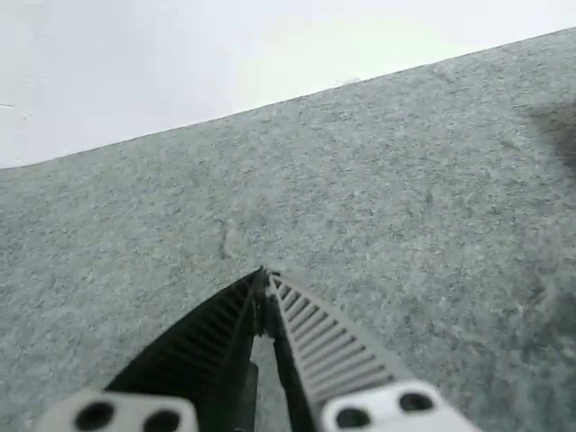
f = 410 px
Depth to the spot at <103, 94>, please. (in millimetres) 434
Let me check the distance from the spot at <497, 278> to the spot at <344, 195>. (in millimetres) 118
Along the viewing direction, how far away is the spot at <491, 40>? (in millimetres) 402
